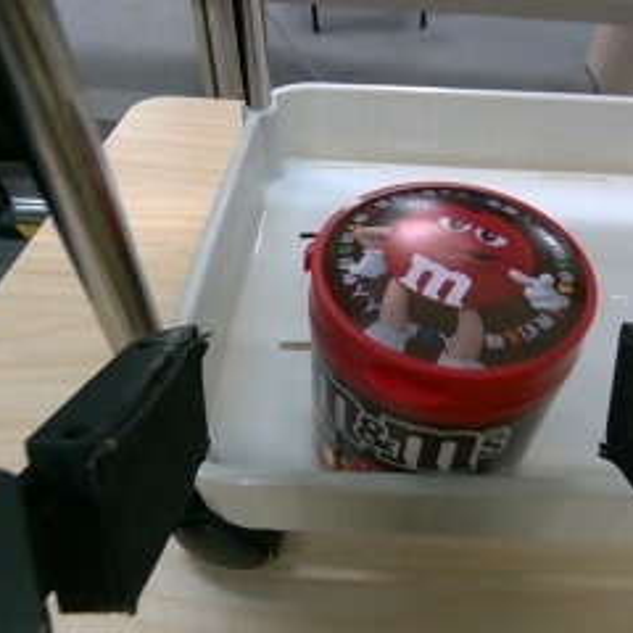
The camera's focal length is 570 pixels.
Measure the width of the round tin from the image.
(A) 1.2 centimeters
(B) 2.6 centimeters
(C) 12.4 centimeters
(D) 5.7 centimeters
(D) 5.7 centimeters

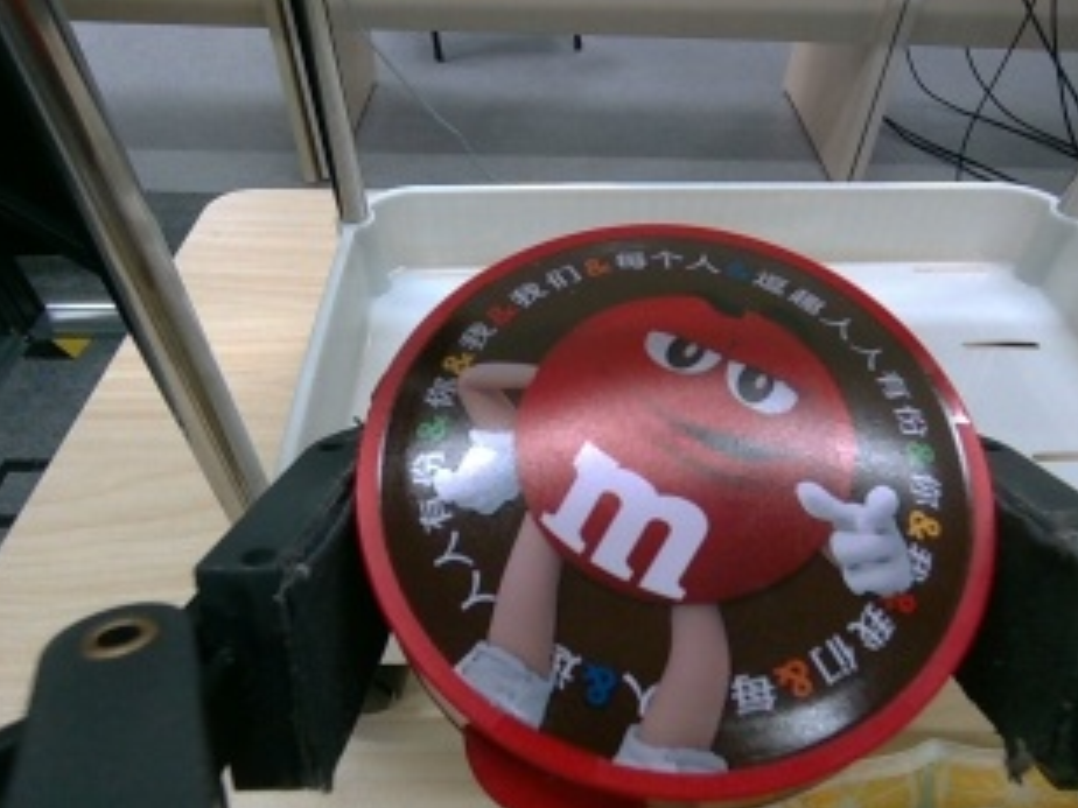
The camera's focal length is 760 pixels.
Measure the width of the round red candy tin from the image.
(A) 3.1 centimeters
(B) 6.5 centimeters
(B) 6.5 centimeters

